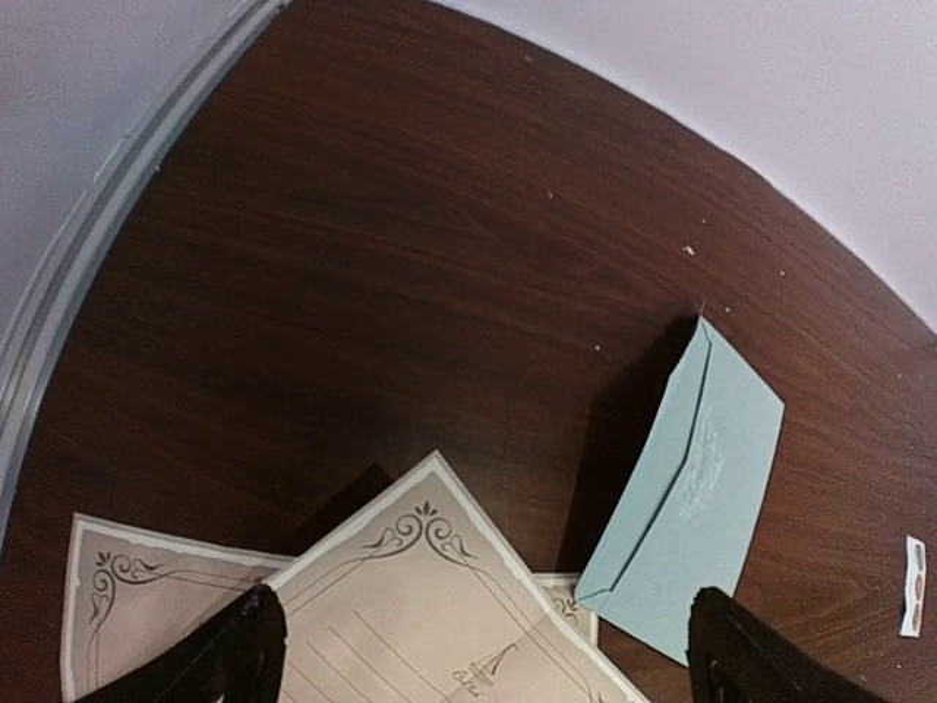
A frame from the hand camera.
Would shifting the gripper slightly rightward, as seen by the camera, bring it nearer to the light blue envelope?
yes
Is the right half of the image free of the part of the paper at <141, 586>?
yes
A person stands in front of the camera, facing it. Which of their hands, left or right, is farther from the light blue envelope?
right
